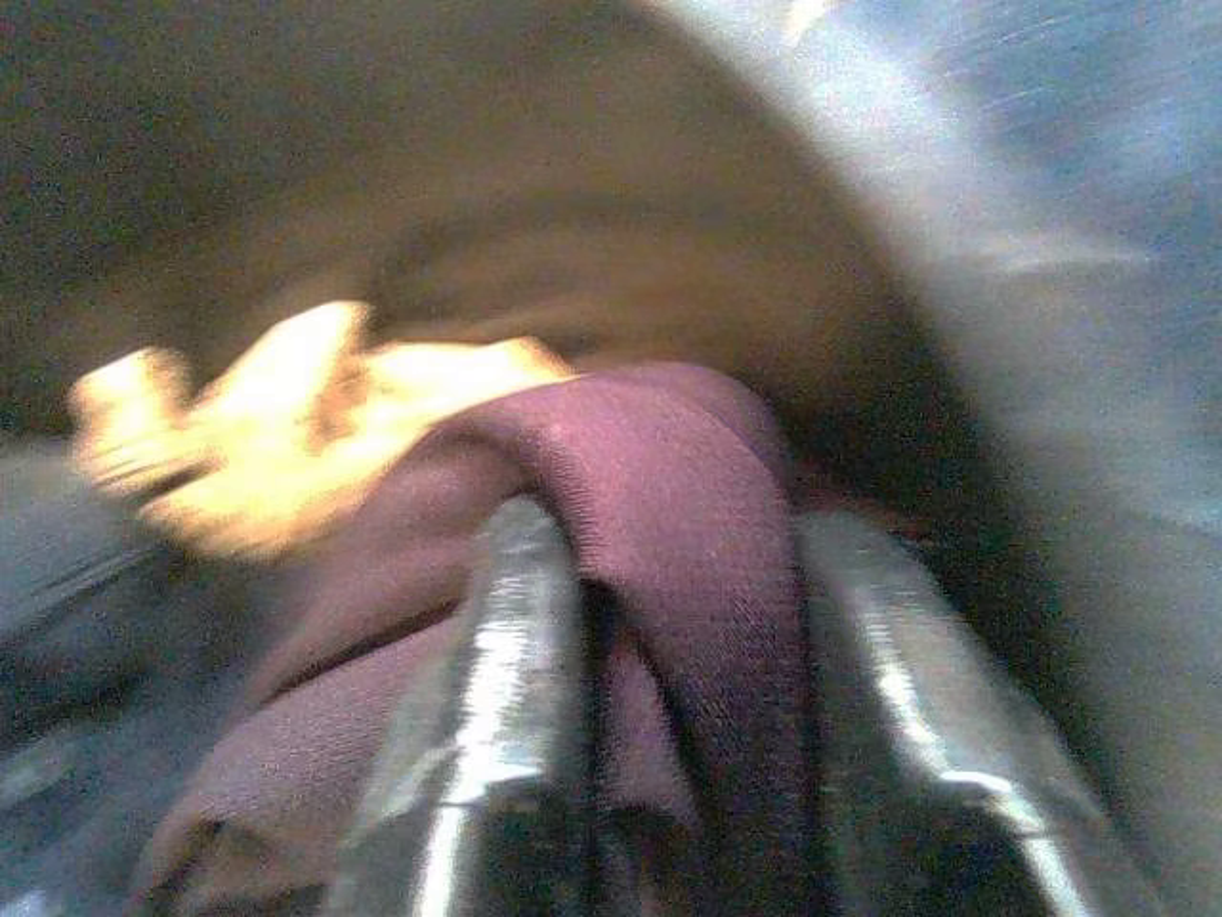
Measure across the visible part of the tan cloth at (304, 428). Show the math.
Actual size ≈ 13.3 cm
Opposite edges: (97, 481), (564, 363)
Size in pixels = √((564 − 97)² + (481 − 363)²) = 482 px
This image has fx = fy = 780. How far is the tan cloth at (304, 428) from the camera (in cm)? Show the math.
Distance = focal length × actual size ÷ size in pixels = 780 × 13.3 ÷ 482 = 21.5 cm
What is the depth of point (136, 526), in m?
0.21
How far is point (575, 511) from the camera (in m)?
0.08
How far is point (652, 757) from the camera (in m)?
0.07
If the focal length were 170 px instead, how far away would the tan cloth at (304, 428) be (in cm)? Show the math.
Distance = focal length × actual size ÷ size in pixels = 170 × 13.3 ÷ 482 = 4.7 cm
